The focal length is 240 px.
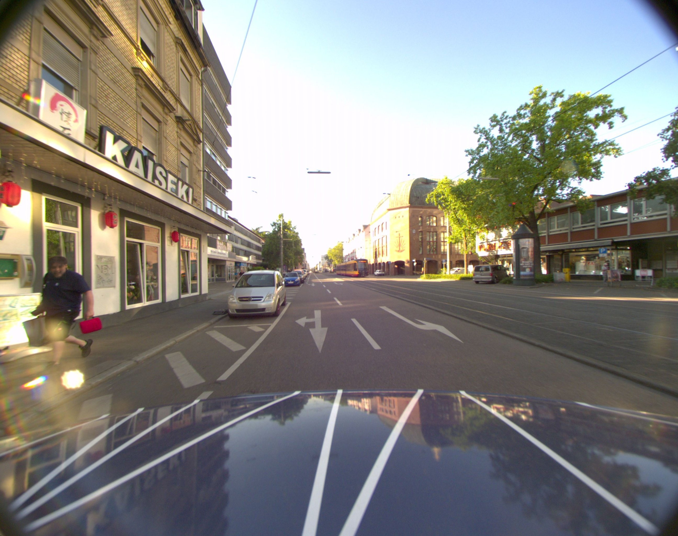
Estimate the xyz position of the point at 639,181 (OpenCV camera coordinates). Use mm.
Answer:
(20569, -6125, 16376)

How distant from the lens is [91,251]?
242 inches

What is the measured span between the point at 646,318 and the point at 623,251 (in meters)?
27.4

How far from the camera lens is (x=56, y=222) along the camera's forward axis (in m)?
5.71

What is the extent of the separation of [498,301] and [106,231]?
567 inches

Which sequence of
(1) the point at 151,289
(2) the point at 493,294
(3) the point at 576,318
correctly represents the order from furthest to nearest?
(2) the point at 493,294 > (1) the point at 151,289 > (3) the point at 576,318

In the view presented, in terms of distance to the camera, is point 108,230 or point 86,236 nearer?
point 86,236

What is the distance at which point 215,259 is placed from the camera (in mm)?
27352

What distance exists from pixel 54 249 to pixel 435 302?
12180 mm

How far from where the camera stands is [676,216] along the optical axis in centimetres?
1600

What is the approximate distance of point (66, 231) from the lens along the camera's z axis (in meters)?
5.71

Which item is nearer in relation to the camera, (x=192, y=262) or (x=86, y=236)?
(x=86, y=236)

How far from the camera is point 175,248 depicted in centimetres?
991

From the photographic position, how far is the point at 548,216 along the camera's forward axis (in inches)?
1067

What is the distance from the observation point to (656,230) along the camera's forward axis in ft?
62.2

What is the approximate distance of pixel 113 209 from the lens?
22.6 feet

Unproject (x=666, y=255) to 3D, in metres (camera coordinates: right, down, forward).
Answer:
(30.56, -1.47, 22.29)

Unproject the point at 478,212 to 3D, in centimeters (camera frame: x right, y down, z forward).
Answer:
(1894, -795, 3276)

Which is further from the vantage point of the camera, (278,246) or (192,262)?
(278,246)

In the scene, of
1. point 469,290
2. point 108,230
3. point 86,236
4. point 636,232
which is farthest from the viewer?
point 636,232

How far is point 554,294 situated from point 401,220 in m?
43.1

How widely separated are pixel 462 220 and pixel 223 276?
3450 centimetres

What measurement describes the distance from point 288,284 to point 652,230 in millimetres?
31100
